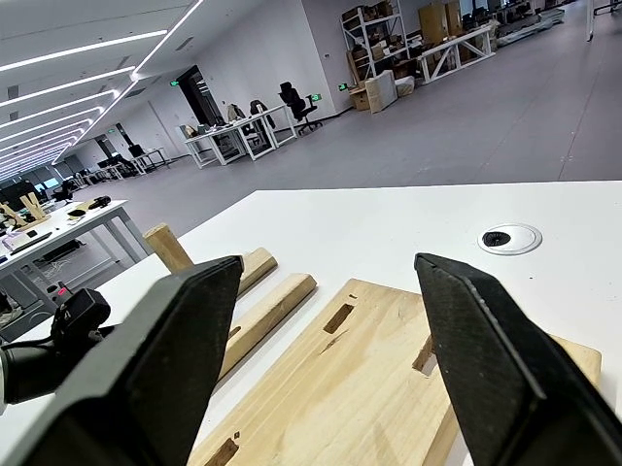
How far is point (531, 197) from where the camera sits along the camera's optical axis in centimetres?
34.7

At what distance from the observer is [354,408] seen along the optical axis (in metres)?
0.188

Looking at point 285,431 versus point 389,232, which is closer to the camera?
point 285,431

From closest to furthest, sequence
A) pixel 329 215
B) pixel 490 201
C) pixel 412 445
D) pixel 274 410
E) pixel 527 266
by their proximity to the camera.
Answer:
1. pixel 412 445
2. pixel 274 410
3. pixel 527 266
4. pixel 490 201
5. pixel 329 215

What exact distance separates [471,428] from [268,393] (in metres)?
0.183

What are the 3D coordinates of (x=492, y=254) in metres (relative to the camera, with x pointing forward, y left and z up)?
(0.294, -0.169, -0.007)

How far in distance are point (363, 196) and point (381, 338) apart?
1.144 ft

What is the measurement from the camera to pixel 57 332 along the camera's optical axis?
10.98 inches

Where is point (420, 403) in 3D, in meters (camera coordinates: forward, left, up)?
(0.175, -0.058, -0.092)

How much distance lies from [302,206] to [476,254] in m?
0.373

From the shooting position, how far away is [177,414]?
0.065 m

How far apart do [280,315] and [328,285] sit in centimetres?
6.5

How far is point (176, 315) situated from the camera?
6.3 cm

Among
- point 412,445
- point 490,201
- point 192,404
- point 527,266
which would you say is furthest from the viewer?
point 490,201

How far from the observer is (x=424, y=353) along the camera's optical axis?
0.206 meters

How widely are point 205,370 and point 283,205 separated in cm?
59.5

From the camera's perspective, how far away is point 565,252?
0.862 ft

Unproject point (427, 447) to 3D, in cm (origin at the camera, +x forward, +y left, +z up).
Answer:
(15.5, -5.5, -10.5)

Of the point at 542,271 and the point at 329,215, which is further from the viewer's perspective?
the point at 329,215

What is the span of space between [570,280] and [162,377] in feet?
0.962

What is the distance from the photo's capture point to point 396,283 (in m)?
0.310

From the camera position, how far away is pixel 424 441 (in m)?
0.158

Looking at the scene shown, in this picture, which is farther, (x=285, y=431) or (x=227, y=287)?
(x=285, y=431)
